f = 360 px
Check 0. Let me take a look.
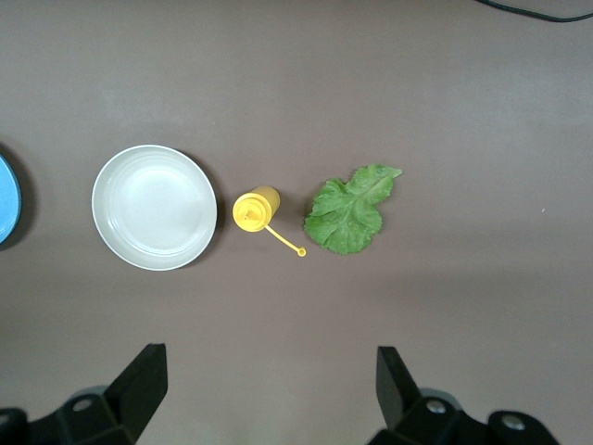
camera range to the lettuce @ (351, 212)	57 cm
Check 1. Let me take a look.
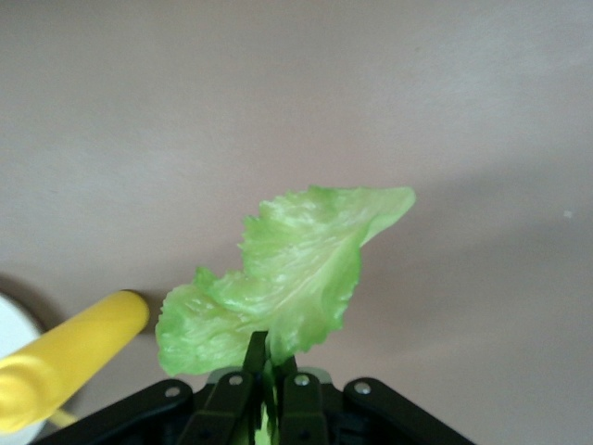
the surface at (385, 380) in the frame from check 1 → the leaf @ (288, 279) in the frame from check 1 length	24 cm
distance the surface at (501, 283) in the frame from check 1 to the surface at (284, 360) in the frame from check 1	27 cm
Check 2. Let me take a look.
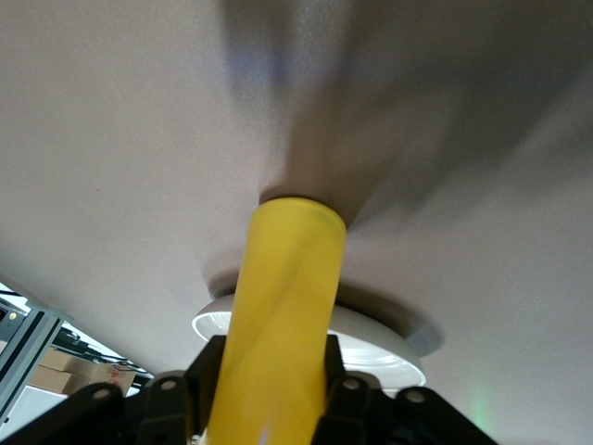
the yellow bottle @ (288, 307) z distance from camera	13 cm
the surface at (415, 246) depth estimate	18 cm
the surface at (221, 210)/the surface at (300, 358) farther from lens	the surface at (221, 210)
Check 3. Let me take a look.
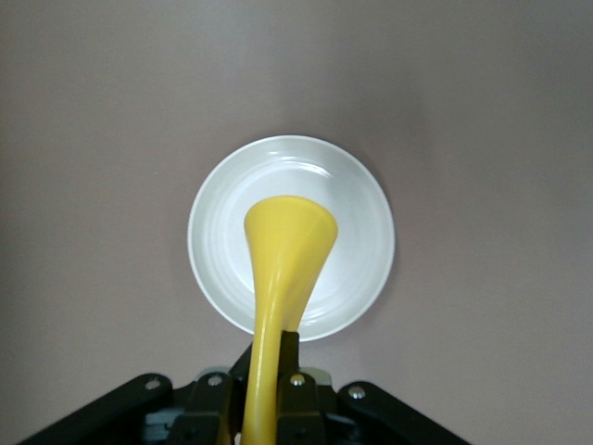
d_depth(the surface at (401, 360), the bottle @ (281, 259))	22 cm
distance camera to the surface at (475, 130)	35 cm
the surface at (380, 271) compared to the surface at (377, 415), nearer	the surface at (377, 415)
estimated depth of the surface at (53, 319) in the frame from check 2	58 cm
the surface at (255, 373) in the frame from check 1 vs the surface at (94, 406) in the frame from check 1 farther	the surface at (94, 406) in the frame from check 1
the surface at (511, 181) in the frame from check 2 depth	13 cm
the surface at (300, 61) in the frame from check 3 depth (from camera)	36 cm
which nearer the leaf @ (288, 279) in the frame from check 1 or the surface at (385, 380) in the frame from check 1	the leaf @ (288, 279) in the frame from check 1
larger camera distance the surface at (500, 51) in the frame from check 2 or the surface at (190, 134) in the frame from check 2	the surface at (190, 134) in the frame from check 2
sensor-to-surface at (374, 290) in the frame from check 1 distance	33 cm
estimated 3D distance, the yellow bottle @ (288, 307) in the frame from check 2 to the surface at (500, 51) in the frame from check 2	10 cm
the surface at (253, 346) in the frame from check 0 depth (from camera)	62 cm
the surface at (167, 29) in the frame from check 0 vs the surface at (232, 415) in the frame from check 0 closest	the surface at (167, 29) in the frame from check 0
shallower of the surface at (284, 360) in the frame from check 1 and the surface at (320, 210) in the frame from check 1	the surface at (284, 360) in the frame from check 1
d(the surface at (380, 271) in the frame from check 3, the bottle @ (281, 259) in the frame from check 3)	23 cm
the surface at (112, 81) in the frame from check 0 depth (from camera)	55 cm
